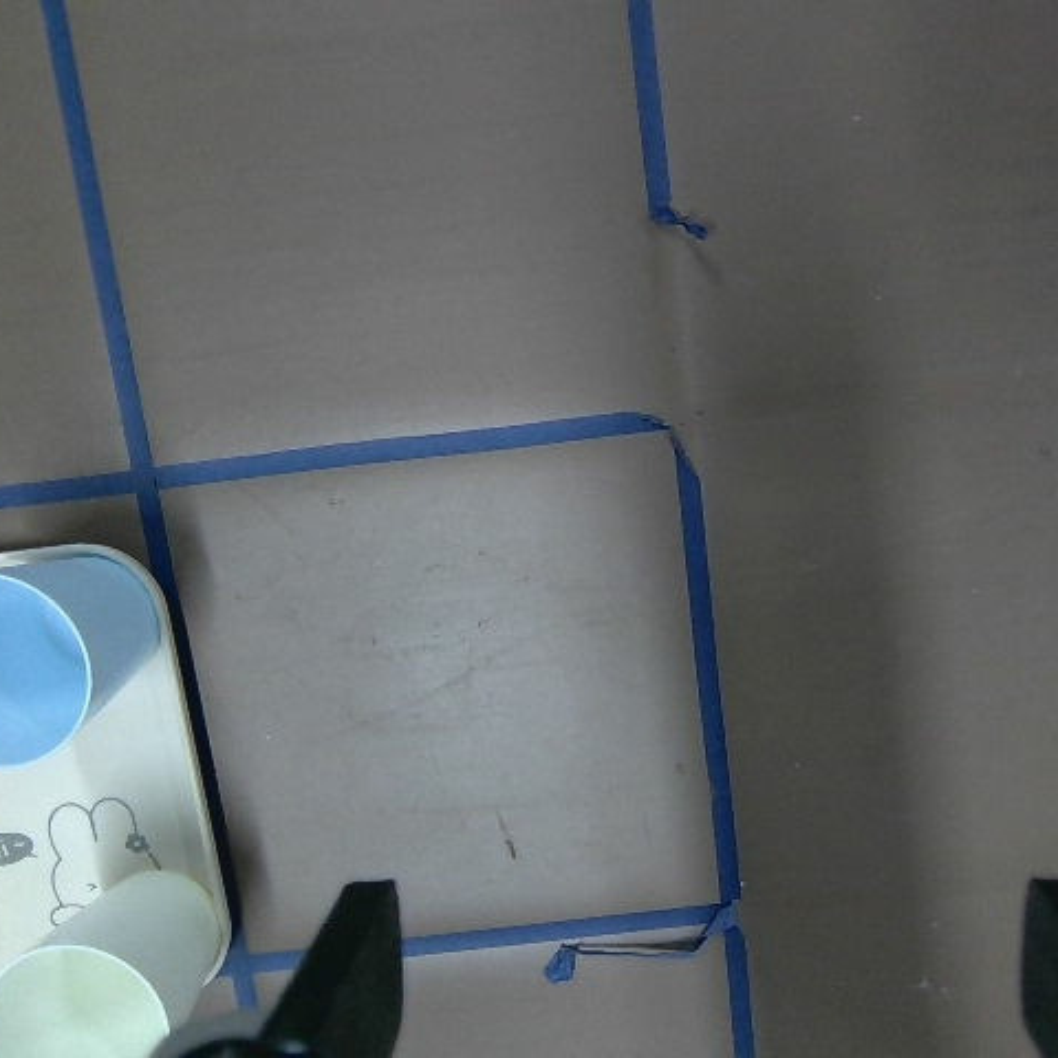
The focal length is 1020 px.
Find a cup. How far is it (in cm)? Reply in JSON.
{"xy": [36, 640], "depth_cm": 45.4}
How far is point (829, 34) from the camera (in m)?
0.424
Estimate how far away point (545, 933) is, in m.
0.494
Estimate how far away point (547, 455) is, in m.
0.454
